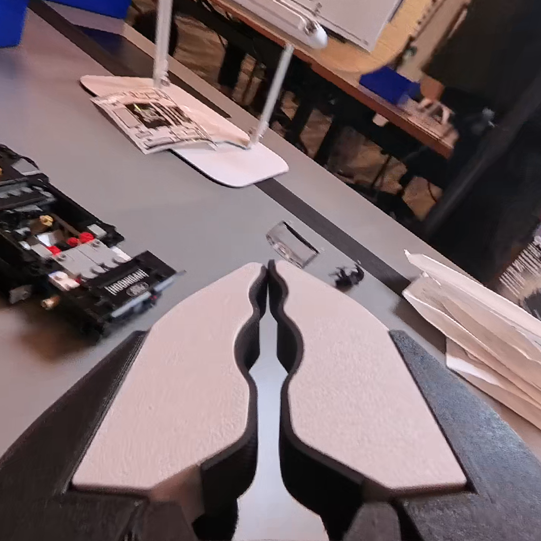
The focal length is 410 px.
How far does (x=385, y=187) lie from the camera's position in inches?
134.36

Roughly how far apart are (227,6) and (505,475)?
45.1cm

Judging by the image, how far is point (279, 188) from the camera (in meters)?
0.493

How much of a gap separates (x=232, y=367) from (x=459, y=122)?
43.44 inches

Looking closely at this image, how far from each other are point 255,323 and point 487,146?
0.542m

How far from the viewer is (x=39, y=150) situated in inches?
13.13

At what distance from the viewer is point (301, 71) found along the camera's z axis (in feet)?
6.259

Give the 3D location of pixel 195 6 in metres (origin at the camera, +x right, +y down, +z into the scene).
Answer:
(-0.358, -1.256, 2.041)

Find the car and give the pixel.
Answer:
(20, 232)

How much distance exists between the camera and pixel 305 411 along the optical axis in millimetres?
75

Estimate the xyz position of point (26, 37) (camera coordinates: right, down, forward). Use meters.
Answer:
(-0.288, -0.273, 0.502)

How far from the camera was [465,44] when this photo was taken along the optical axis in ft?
3.592

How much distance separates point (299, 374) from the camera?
0.083 m

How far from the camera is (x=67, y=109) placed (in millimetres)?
406
